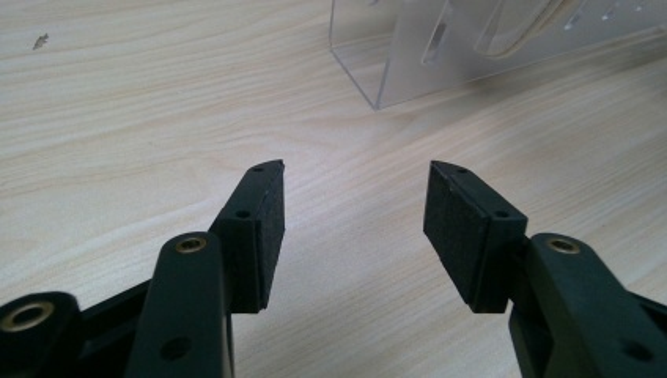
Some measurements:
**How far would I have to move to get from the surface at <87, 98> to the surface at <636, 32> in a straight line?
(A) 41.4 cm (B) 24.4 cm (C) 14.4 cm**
(A) 41.4 cm

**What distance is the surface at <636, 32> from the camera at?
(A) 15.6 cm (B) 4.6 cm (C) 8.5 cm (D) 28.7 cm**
(D) 28.7 cm

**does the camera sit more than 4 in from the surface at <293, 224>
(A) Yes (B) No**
(A) Yes

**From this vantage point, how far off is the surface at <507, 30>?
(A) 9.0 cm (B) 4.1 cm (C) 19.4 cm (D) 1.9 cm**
(C) 19.4 cm

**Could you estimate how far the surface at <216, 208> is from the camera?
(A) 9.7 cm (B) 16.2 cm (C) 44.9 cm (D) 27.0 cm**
(B) 16.2 cm

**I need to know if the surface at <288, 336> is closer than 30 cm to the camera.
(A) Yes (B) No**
(A) Yes

